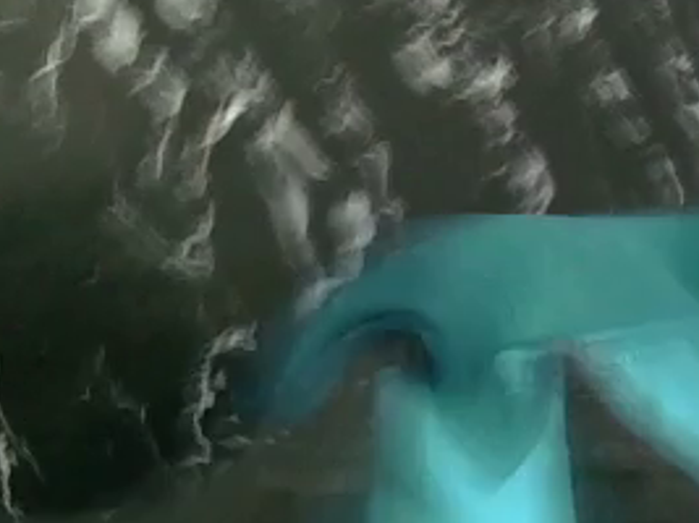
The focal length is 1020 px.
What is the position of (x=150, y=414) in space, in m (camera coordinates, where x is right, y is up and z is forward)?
(-0.063, -0.049, 0.345)

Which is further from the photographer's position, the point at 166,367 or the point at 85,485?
the point at 166,367

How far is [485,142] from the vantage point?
45.7 centimetres

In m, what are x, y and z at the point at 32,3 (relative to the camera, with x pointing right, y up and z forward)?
(-0.104, 0.086, 0.353)

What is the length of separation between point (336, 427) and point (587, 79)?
42.0 cm

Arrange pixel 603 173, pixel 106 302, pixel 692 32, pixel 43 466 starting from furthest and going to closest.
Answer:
pixel 692 32 → pixel 603 173 → pixel 106 302 → pixel 43 466

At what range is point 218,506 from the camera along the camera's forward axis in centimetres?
8.7

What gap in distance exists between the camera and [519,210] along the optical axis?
46.0 centimetres

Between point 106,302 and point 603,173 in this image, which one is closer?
point 106,302

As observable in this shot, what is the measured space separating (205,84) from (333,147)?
57 millimetres

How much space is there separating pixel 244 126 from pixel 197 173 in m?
0.028

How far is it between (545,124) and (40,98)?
0.776ft

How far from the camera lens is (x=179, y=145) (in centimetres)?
37.2

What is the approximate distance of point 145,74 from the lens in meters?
0.370

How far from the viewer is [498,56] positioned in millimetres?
475

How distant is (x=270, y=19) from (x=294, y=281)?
0.105 meters

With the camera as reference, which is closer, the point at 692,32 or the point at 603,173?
the point at 603,173

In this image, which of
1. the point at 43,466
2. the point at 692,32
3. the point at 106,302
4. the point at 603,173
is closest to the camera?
the point at 43,466

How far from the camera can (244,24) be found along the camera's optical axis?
0.398 meters

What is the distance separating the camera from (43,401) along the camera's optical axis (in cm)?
32.7

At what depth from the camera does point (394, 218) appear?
41.9 centimetres

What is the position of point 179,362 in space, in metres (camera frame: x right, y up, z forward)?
(-0.056, -0.033, 0.354)

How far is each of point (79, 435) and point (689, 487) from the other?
0.265m
